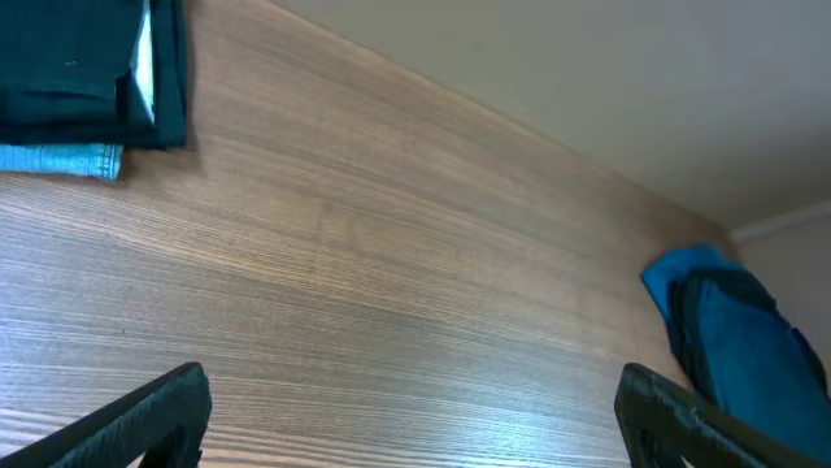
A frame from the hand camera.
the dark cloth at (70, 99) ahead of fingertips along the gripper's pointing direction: 0.223m
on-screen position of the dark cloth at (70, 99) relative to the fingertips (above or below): above
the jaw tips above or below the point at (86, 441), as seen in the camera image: above
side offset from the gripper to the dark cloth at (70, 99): left by 0.235m
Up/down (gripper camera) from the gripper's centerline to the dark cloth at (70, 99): up
